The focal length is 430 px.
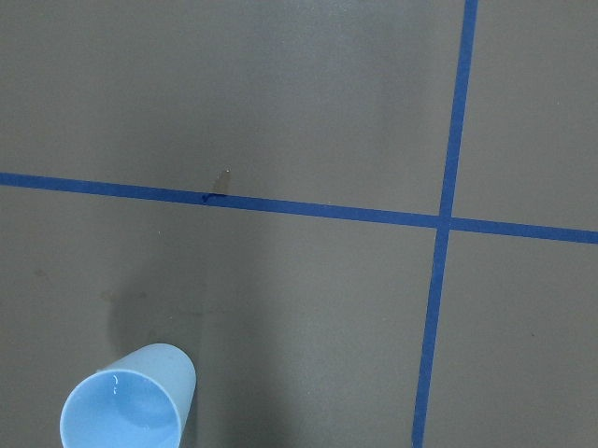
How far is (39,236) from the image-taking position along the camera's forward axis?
34.2cm

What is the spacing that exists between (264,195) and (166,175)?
78mm

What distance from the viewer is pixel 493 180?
0.338m

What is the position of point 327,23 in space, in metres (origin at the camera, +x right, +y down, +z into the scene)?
(0.022, -0.152, 0.330)

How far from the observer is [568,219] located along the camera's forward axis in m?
0.340

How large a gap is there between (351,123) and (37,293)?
0.932 ft

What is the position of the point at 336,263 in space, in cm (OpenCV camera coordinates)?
(3.0, 3.3, 34.2)

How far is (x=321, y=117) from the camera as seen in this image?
335 mm

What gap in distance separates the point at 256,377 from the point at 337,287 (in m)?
0.098

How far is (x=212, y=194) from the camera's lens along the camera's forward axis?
339 mm

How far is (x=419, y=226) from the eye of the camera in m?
0.340

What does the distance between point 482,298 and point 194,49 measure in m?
0.298

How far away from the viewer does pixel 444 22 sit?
33.0cm

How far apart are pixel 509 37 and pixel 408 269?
0.639ft

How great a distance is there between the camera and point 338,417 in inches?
13.80

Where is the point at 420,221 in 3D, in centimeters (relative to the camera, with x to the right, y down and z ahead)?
(9.6, -0.1, 34.0)

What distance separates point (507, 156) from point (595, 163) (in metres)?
0.070

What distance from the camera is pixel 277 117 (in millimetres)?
335
